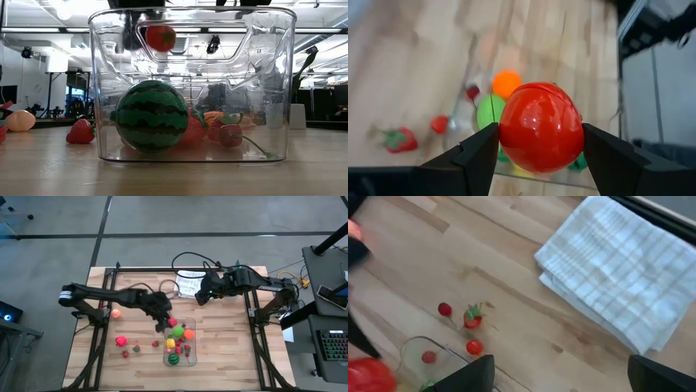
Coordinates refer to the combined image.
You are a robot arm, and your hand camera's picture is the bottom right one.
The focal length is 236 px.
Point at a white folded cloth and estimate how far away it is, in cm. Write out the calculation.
Position in the image: (626, 268)
Edges: (562, 223), (684, 313)
Span in the image = sqrt((684 - 562)**2 + (313 - 223)**2) = 152 px
True span ~ 25.1 cm
Distance from the camera = focal length * true span / span in the image = 236 * 25.1 / 152 = 39.0 cm
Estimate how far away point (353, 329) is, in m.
0.212
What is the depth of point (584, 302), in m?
0.381
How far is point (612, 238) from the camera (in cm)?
39.5
